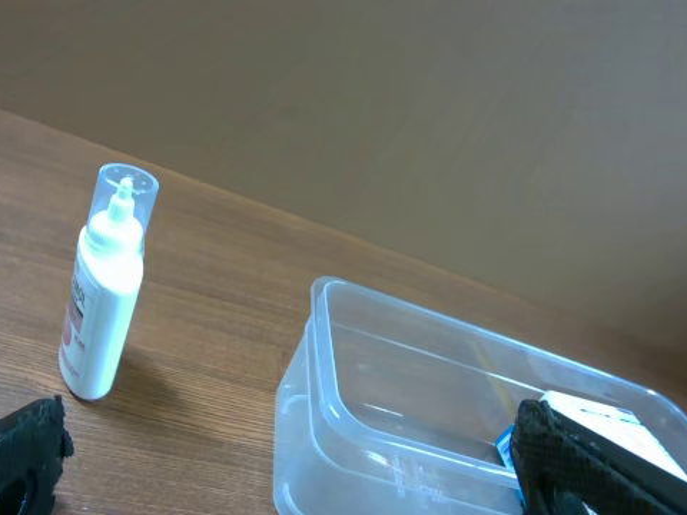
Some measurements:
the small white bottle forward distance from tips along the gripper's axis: 0.136 m
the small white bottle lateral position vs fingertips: 0.093 m left
